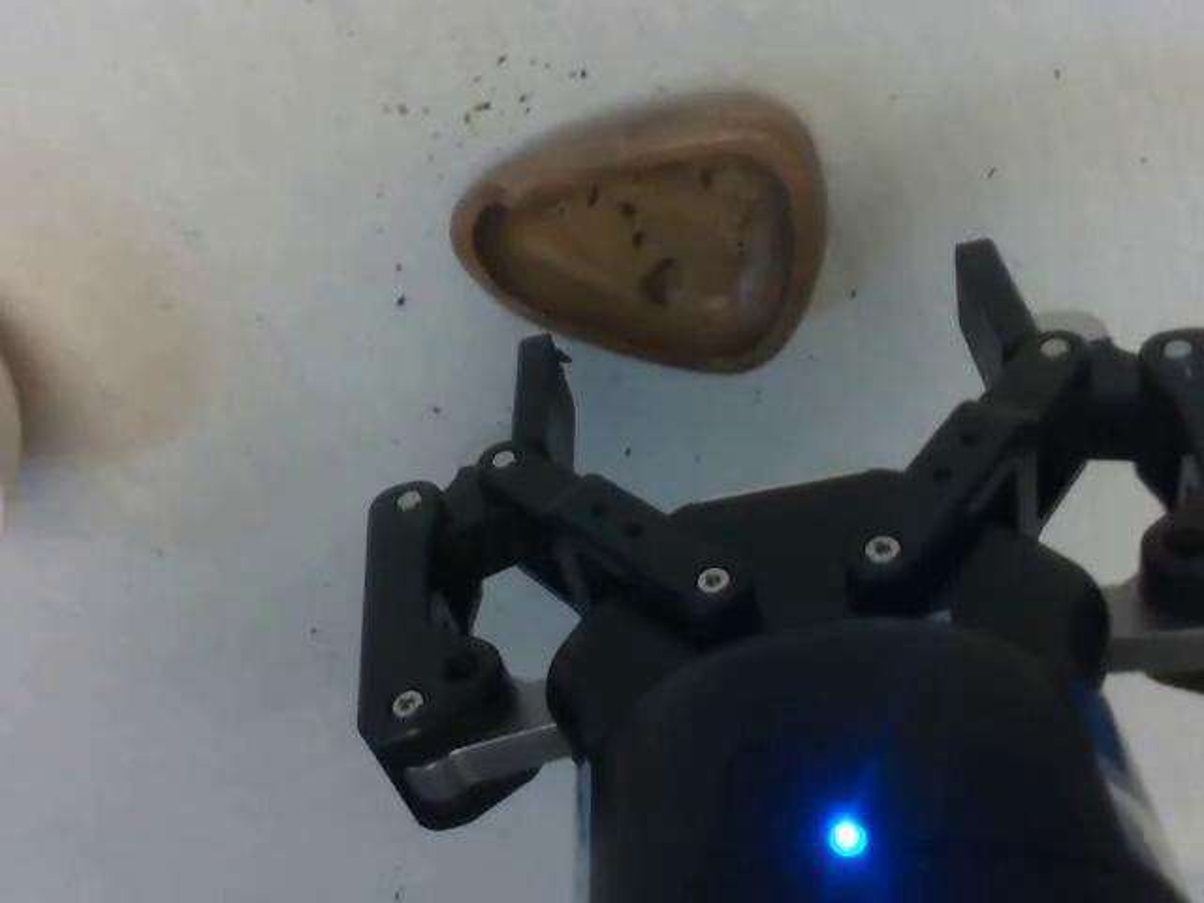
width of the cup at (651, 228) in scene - 7 cm
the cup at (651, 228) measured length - 10 cm
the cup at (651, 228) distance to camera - 30 cm
